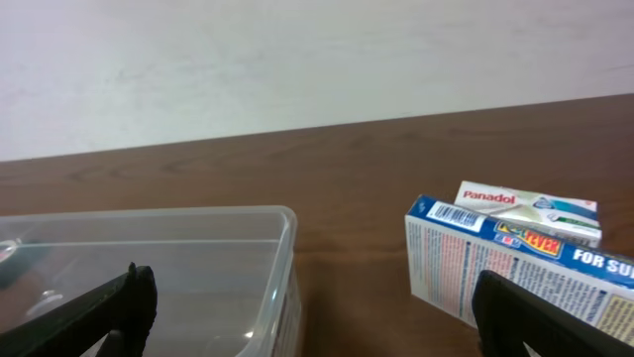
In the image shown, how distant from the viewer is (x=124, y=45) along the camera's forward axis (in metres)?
0.56

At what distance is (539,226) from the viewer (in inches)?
11.62

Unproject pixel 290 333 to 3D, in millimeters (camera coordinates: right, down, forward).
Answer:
(-17, 116, 238)

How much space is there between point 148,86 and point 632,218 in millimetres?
715

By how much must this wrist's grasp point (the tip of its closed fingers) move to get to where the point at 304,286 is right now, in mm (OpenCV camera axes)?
(-9, 69, 214)

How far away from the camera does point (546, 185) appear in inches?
14.93

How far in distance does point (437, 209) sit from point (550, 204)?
16.5 centimetres

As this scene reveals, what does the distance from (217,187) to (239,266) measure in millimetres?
215

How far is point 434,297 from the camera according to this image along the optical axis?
260mm

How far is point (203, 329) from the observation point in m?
0.28

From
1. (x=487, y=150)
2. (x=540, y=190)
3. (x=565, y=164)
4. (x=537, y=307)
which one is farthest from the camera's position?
(x=487, y=150)

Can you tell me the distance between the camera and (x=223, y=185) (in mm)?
485

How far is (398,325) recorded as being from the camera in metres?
0.26

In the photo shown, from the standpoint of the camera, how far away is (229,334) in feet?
0.90

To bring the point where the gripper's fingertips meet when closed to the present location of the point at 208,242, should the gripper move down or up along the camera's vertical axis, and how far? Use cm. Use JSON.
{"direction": "down", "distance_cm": 2.2}

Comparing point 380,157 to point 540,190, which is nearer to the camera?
point 540,190

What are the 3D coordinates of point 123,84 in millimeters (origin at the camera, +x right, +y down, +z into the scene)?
(-357, -173, 596)

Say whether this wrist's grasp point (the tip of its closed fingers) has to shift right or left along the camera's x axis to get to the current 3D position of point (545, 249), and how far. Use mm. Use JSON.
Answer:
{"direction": "right", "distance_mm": 127}

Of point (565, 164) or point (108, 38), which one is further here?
point (108, 38)

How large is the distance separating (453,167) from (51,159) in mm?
791

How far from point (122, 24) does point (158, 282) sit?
0.46 meters

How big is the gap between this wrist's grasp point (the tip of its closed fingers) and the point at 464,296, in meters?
0.18

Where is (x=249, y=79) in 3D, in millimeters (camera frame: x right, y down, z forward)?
(-116, -173, 571)

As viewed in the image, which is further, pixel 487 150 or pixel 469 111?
pixel 469 111

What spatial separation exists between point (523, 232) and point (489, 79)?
44.3 cm

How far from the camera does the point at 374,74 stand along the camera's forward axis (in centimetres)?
54.9

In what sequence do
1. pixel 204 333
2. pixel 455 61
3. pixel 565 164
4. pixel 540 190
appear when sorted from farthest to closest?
pixel 455 61, pixel 565 164, pixel 540 190, pixel 204 333
